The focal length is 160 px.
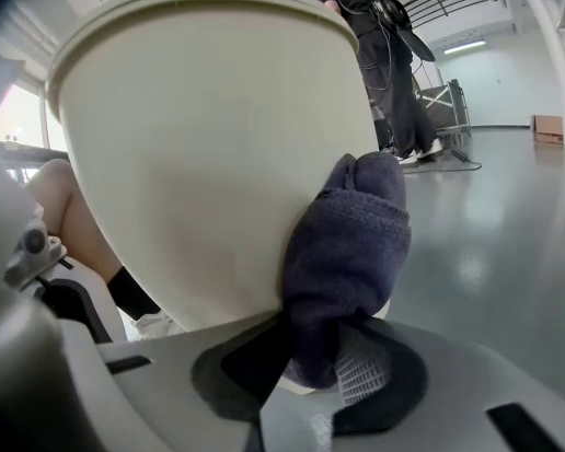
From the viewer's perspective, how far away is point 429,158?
0.906m

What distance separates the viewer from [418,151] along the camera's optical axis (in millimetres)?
860

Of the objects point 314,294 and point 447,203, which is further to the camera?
point 447,203

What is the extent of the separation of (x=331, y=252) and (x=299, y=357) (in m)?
0.073

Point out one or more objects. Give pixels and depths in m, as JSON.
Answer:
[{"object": "bunched cloth", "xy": [346, 251], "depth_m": 0.086}]

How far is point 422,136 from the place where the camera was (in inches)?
31.59

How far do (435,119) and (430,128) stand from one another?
4.081 ft

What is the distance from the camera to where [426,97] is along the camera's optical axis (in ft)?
4.308

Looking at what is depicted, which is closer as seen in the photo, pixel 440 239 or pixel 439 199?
pixel 440 239

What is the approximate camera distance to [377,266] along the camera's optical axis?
83 millimetres

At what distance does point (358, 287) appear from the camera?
83 millimetres

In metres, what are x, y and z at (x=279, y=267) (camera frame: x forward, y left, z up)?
(0.112, 0.002, -0.029)

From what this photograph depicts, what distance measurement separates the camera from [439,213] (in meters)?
0.373

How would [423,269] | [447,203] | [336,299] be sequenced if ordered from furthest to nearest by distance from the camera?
[447,203] → [423,269] → [336,299]

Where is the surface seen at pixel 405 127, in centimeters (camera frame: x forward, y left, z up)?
(79.5, -77.2, 65.3)

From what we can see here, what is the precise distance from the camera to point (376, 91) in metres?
0.781

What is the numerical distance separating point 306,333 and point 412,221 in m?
0.500

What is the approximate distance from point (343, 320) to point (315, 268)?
1.33 inches
